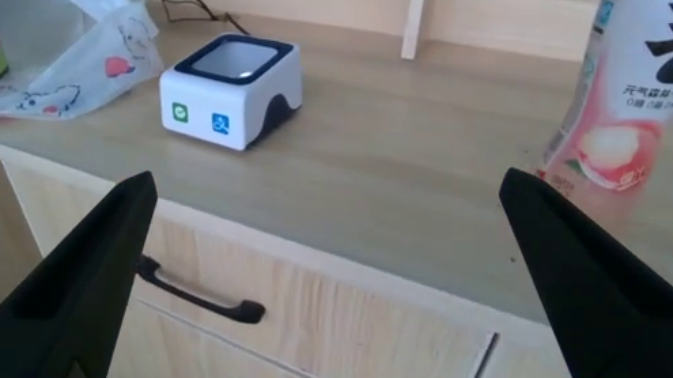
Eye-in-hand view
[request] Find the true width of the white barcode scanner at (229, 90).
[reply] about 5.3 inches
[request] How far does the pink drink bottle at (634, 80) lie from the point of view of this shot?
[reply] about 9.9 inches
[request] please estimate depth for the white barcode scanner at (229, 90)
[reply] about 14.6 inches
